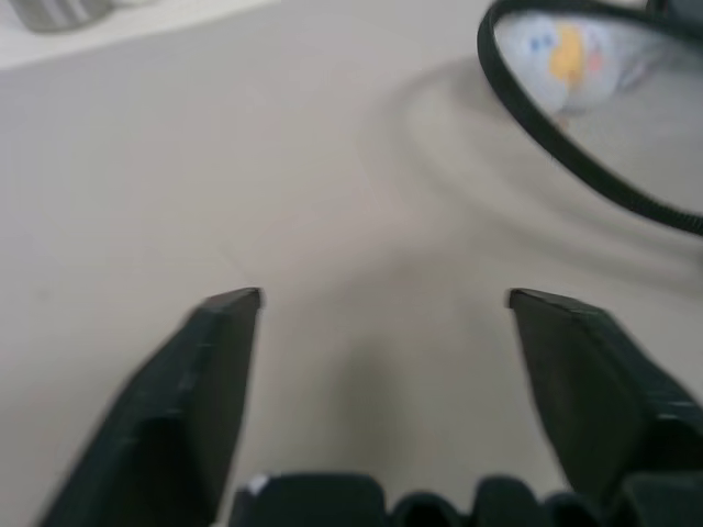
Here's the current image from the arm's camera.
[request] What is the distance between the camera and pixel (174,369)?
[a] 0.006 metres
[b] 0.030 metres
[c] 0.014 metres
[d] 0.065 metres
[reply] d
[request] What is the distance between the camera and pixel (179,388)?
[a] 0.063 metres
[b] 0.097 metres
[reply] a
[request] What is the distance between the camera and pixel (438,144)?
[a] 0.195 metres
[b] 0.089 metres
[c] 0.132 metres
[reply] a
[request] What is the distance between the camera and pixel (584,310)?
[a] 0.024 metres
[b] 0.013 metres
[c] 0.078 metres
[d] 0.043 metres
[reply] c
[request] What is the distance between the camera and pixel (616,328)?
[a] 0.039 metres
[b] 0.133 metres
[c] 0.072 metres
[d] 0.246 metres
[reply] c
[request] What is the distance between the camera and pixel (198,338)?
[a] 0.038 metres
[b] 0.011 metres
[c] 0.071 metres
[d] 0.020 metres
[reply] c
[request] What depth would a depth sensor at the camera report for pixel (532,299)?
[a] 0.180 metres
[b] 0.093 metres
[reply] b
[request] Pixel (532,299) from pixel (438,144), distance?
[a] 0.226 metres
[b] 0.120 metres
[reply] b
